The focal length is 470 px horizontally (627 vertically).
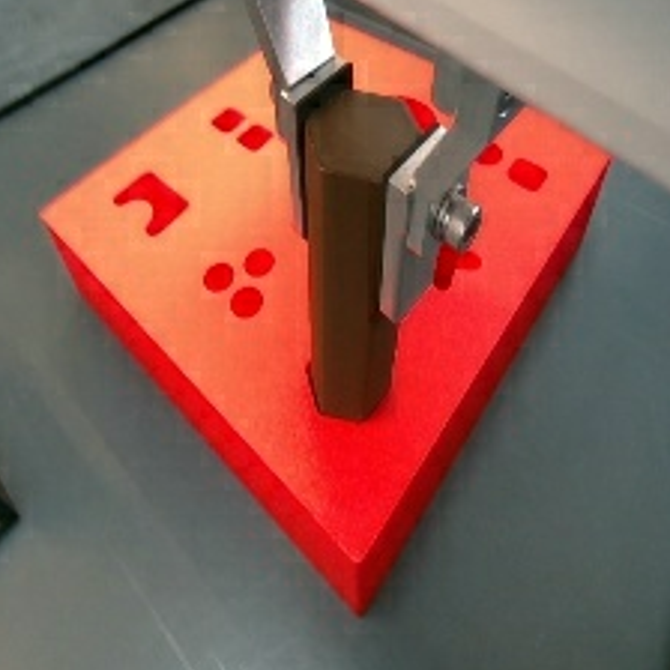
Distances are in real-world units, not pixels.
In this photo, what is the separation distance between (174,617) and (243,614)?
0.030 meters

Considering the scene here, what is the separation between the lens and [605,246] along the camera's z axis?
0.956 feet

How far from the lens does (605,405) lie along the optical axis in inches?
9.34

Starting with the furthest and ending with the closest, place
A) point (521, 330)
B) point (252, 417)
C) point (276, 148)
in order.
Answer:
point (276, 148) → point (521, 330) → point (252, 417)

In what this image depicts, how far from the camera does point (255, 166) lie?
0.268 meters

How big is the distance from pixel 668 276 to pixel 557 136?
0.093m

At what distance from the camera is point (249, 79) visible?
0.315 meters

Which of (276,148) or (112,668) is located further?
(276,148)

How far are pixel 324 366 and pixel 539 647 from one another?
123 millimetres

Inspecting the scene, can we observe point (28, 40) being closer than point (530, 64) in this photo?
No

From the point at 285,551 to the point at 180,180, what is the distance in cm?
16.3

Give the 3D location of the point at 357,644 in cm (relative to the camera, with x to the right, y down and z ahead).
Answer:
(0.9, 9.6, 19.0)

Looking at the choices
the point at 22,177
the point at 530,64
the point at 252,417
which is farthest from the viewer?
the point at 22,177

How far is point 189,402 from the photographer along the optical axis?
0.725 ft

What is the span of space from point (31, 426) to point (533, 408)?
26.7 centimetres

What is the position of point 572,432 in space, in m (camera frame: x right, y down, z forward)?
(0.119, 0.036, 0.231)

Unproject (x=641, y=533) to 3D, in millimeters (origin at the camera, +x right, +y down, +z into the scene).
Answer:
(137, 67, 205)

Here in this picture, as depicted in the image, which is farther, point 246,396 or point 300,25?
point 246,396

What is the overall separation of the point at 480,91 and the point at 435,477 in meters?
0.138

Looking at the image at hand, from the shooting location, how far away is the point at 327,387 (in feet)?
0.574

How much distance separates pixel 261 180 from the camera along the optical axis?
0.857 ft

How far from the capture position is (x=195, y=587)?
0.204m

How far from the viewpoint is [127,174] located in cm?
27.1
